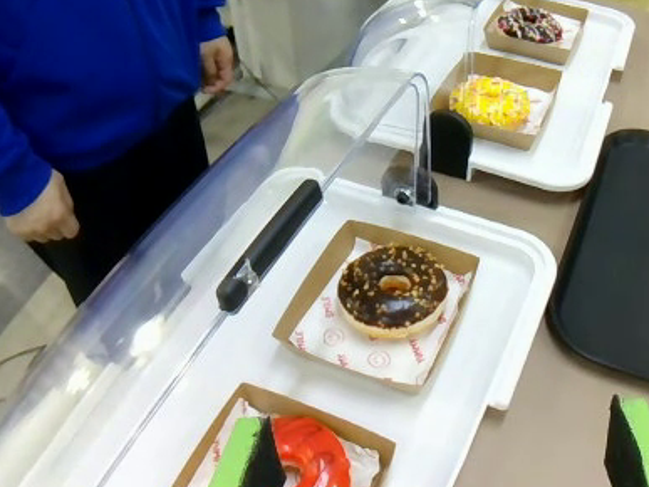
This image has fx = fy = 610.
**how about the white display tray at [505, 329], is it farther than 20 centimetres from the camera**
Yes

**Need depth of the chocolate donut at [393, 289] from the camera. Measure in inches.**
~20.0 inches

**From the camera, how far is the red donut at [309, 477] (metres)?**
~0.391 metres

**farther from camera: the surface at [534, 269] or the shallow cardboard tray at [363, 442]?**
The surface at [534, 269]

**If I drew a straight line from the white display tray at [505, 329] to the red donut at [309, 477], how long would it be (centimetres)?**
~21.2 centimetres

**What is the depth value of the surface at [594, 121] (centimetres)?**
~65.5 centimetres

